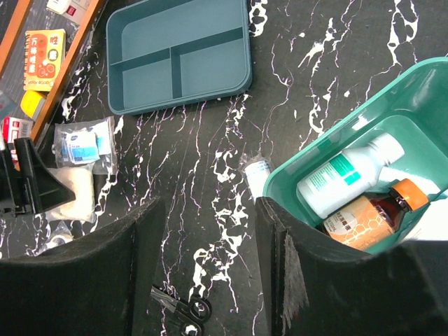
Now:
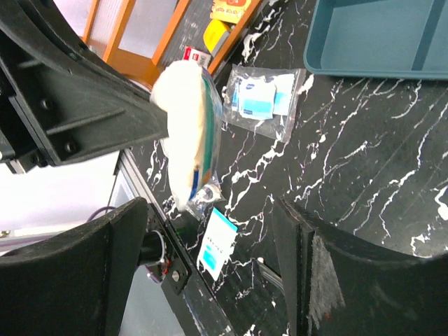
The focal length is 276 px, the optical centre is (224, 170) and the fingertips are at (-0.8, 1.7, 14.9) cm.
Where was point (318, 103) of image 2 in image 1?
[131, 136]
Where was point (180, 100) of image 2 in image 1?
out of view
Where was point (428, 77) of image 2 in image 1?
[187, 100]
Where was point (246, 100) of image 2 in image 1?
[74, 149]
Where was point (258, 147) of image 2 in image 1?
[95, 184]
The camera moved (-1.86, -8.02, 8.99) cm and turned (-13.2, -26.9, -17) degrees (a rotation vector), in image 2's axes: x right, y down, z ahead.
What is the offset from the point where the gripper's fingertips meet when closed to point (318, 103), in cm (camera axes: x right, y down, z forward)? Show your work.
Same point in image 1: (131, 136)
Lens distortion: small
Without the rotation = (131, 136) rotated by (13.2, 26.9, 17) degrees = (286, 63)
Shift in y = 63 - 103 = -40 px
Pixels from centre = 63 - 170 = -107 px
Depth = (focal length * move down - pixels from centre * move ahead) / shift = (276 * (-8.02) - (-107) * 8.99) / (-40) = (-2213.52 - (-961.93)) / (-40) = -1251.59 / (-40) = 31.3 cm
Right of the camera = (x - centre x) * depth / focal length = (318 - 224) * 31.3 / 276 = 10.7 cm
Down from the camera = (y - centre y) * depth / focal length = (103 - 170) * 31.3 / 276 = -7.6 cm
From the fingertips = (right, down, depth) - fingertips = (10.7, -7.6, 31.3) - (-0.8, 1.7, 14.9) = (11.5, -9.3, 16.4) cm
Between the fingers? no
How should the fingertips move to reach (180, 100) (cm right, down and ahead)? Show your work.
Same point in image 1: out of view, so can't triangulate
Estimated depth: about 15.1 cm
Right of the camera = (x - centre x) * depth / focal length = (180 - 224) * 15.1 / 276 = -2.4 cm
Down from the camera = (y - centre y) * depth / focal length = (100 - 170) * 15.1 / 276 = -3.8 cm
From the fingertips = (right, down, depth) - fingertips = (-2.4, -3.8, 15.1) - (-0.8, 1.7, 14.9) = (-1.6, -5.5, 0.2) cm
Between the fingers? no
